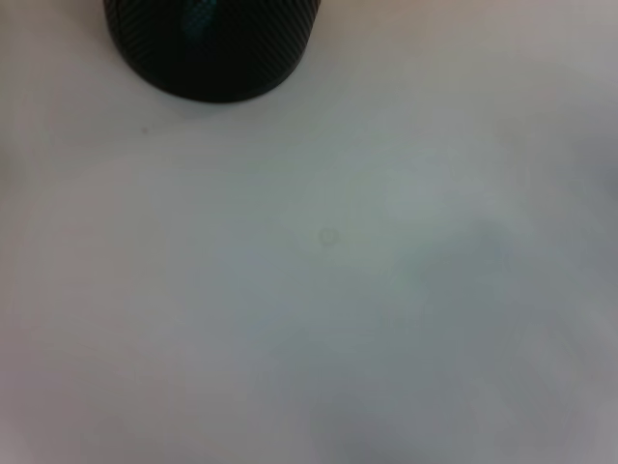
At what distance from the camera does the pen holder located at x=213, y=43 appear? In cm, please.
approximately 19.1 centimeters
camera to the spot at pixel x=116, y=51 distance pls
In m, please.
approximately 0.221 meters
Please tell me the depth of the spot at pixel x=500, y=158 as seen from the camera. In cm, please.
approximately 23.9 centimeters
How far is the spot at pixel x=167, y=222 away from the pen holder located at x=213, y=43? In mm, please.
approximately 62 millimeters
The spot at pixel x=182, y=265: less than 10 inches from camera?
yes
